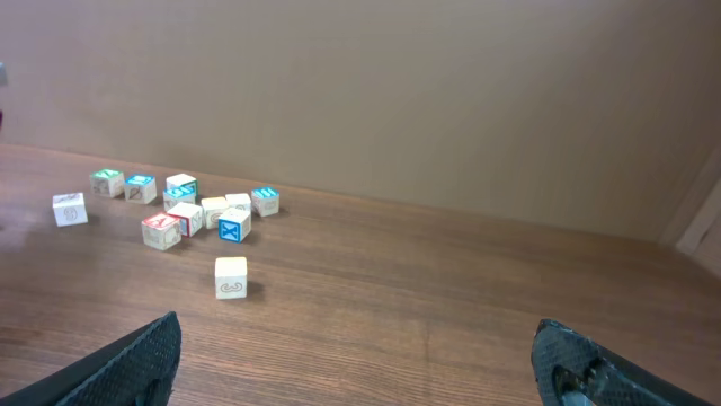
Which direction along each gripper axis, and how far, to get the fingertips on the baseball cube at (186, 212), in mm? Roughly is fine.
213 mm to the left / 128 mm down / 331 mm forward

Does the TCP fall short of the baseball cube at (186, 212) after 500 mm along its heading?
no

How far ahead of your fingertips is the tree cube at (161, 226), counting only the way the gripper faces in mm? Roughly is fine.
297 mm

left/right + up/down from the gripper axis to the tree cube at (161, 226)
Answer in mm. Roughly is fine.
228 mm to the left / 128 mm down

